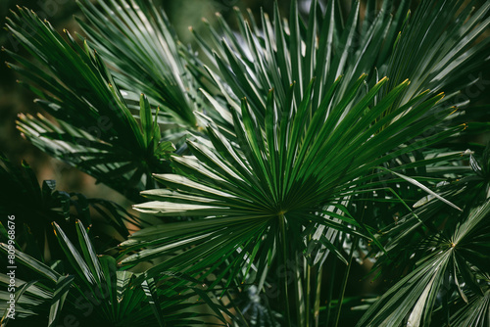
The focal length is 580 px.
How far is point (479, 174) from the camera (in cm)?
113.0
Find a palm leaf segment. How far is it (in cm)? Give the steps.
Location: (272, 177)
Endpoints: (125, 259), (437, 98)
Apparent size = √((437 − 125)² + (259 − 98)²) = 351 px
Real size ≈ 62.7 cm
Depth = focal length × real size / apparent size = 580 × 62.7 / 351 = 103.6 cm
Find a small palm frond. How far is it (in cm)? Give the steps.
Location: (85, 109)
Endpoints: (11, 19), (150, 183)
Apparent size = √((150 − 11)² + (183 − 19)²) = 215 px
Real size ≈ 47.7 cm
Depth = focal length × real size / apparent size = 580 × 47.7 / 215 = 128.7 cm
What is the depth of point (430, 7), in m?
1.162
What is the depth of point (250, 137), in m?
1.029
